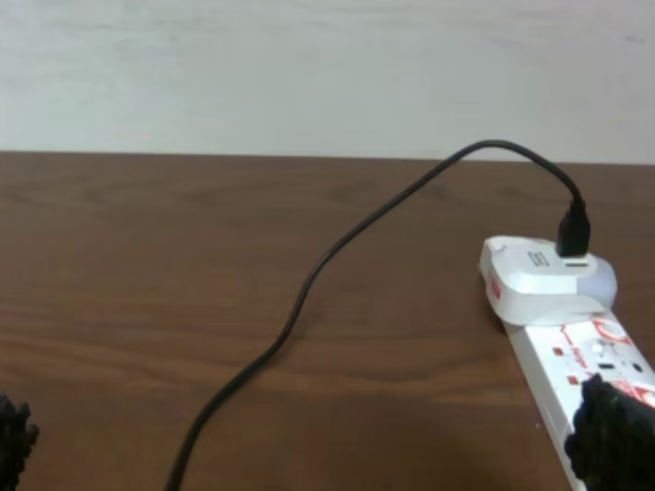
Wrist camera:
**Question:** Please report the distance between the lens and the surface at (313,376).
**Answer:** 33.3 centimetres.

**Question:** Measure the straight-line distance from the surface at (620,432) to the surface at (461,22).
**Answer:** 53.8 centimetres.

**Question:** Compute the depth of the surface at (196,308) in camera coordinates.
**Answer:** 38.5 centimetres.

